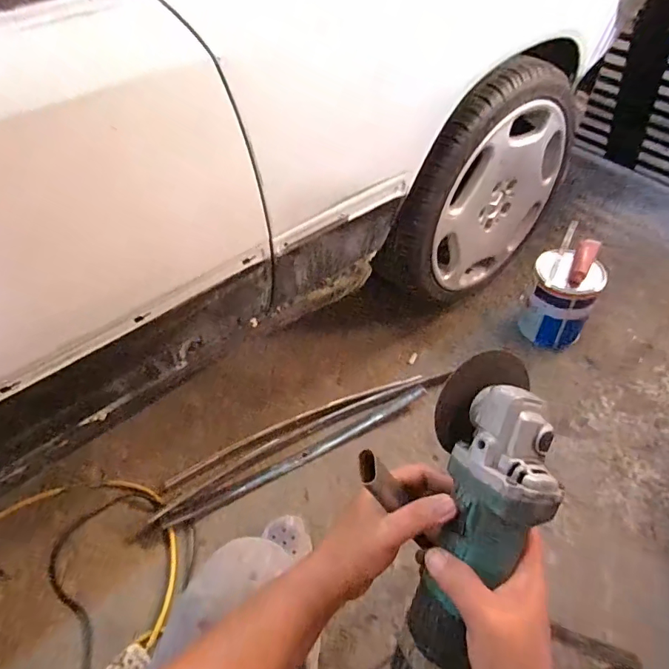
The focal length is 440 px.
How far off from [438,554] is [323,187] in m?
0.629

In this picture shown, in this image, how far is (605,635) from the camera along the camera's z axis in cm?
79.6

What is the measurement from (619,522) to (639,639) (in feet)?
0.672

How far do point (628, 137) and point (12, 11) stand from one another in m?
1.857

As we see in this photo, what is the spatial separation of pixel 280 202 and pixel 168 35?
11.08 inches

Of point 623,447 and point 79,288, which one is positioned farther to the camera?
point 623,447

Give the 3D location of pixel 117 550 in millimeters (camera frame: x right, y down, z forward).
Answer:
(-470, 469, 962)

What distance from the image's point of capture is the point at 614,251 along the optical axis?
59.22 inches

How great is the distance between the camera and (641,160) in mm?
1689

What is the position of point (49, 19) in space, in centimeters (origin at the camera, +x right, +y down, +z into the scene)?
(-30.8, -34.0, 48.0)

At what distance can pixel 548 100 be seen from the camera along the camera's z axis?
39.12 inches

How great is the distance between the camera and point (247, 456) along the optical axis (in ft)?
3.504

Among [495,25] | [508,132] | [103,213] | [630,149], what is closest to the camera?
[103,213]

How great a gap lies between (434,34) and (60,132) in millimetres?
625

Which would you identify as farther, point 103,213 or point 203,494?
point 203,494

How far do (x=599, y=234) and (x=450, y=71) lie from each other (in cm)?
91.9

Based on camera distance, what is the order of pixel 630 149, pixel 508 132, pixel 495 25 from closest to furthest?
1. pixel 495 25
2. pixel 508 132
3. pixel 630 149

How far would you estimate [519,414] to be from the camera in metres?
0.328

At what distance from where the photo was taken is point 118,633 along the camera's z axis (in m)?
0.858

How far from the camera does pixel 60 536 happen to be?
3.265ft

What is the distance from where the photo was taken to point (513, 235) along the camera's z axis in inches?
51.84

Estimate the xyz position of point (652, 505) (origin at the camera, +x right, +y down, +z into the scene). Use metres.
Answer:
(0.674, 0.363, 0.942)

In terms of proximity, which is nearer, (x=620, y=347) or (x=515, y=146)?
(x=515, y=146)
